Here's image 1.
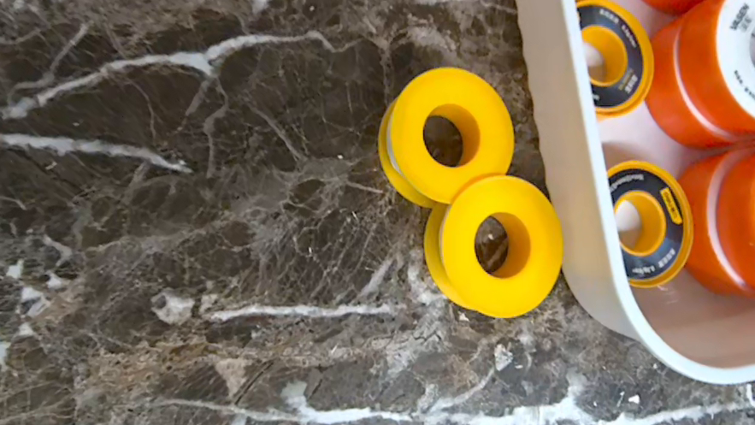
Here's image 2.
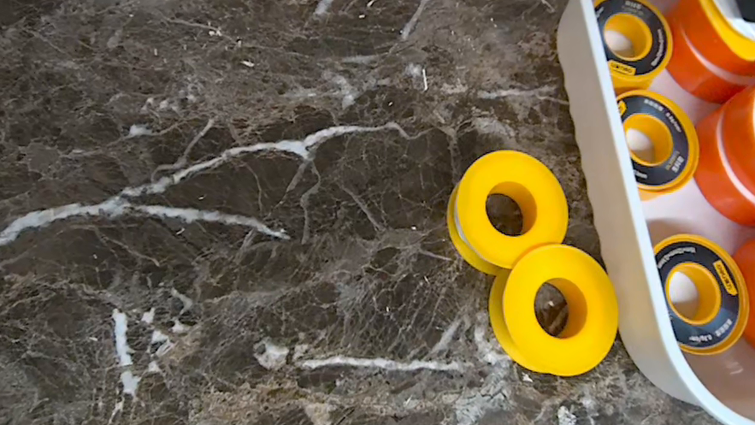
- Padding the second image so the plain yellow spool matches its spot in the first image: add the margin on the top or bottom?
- bottom
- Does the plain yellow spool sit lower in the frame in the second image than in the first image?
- yes
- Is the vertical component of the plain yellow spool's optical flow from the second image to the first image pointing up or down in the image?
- up
